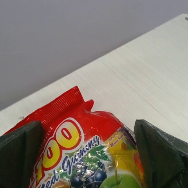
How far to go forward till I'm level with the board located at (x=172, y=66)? 13.6cm
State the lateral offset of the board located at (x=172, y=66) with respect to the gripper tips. 12.9cm to the right
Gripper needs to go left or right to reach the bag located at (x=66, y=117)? left
